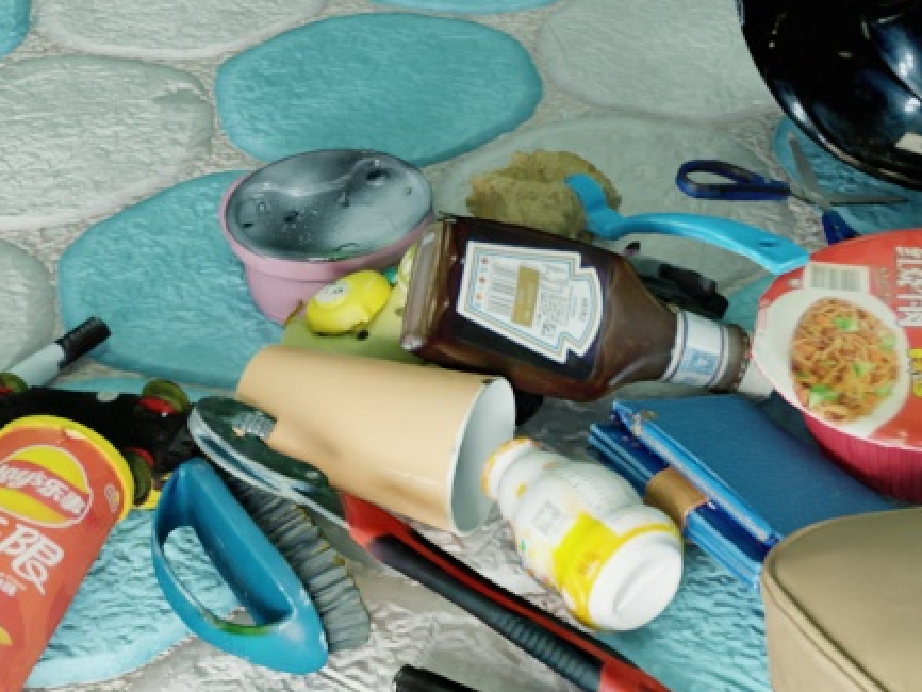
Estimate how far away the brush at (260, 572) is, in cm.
88.9
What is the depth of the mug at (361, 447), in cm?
94.7
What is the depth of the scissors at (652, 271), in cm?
107.5
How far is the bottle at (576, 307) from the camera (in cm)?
98.4
